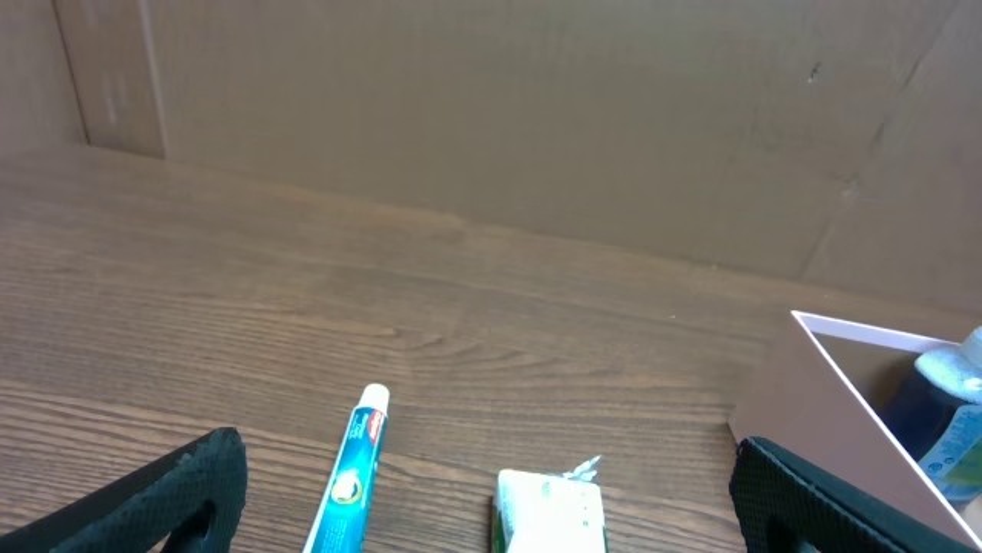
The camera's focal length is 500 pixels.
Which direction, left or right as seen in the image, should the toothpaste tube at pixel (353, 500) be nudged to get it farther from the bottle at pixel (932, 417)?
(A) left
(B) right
A
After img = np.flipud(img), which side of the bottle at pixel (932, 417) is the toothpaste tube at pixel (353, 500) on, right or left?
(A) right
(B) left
B
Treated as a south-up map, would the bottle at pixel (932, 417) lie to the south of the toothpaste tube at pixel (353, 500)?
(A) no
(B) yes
B
